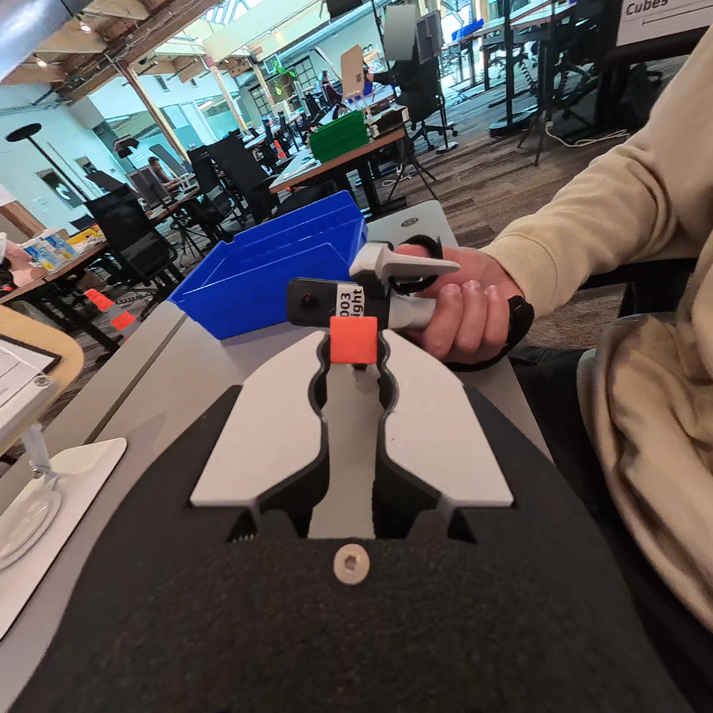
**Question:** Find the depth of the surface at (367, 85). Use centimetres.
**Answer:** About 267.9 centimetres

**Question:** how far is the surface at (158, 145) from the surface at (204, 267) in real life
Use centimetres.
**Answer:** About 505.4 centimetres

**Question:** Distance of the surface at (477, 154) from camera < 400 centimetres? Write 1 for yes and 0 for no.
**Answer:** 1

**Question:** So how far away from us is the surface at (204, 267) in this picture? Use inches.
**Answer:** About 21.5 inches

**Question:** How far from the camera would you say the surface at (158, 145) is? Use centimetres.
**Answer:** About 406.6 centimetres

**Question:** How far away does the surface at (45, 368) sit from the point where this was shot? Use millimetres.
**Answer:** About 334 millimetres

